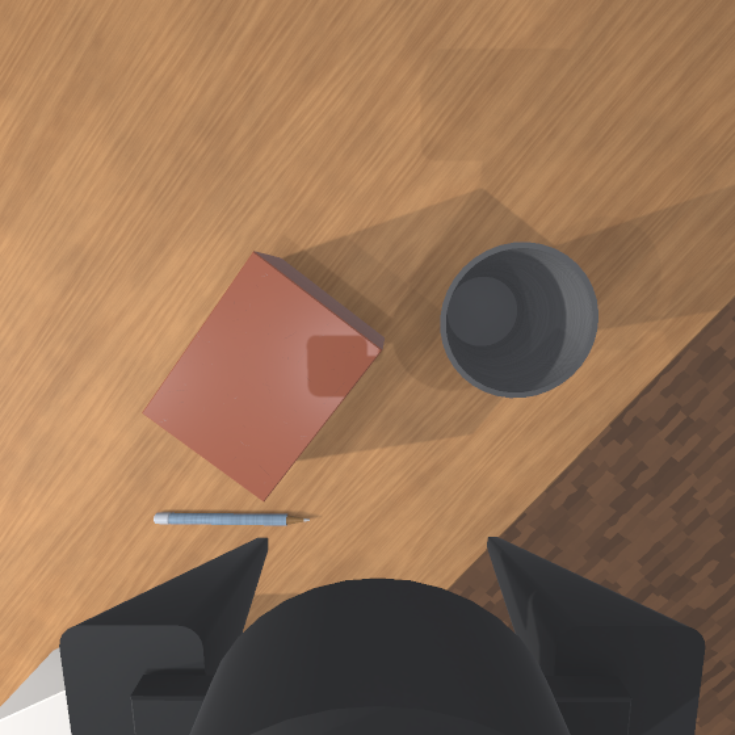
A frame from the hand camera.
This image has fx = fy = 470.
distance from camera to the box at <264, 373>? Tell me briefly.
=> That's 29.2 centimetres.
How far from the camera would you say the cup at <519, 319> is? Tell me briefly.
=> The cup at <519, 319> sits about 33.8 centimetres away.
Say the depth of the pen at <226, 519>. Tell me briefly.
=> Looks like 37.9 centimetres.
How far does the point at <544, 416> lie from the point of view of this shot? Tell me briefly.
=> Estimated at 35.9 centimetres.
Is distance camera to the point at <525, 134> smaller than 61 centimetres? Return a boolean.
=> True
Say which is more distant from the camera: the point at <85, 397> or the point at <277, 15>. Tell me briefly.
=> The point at <85, 397> is further away.
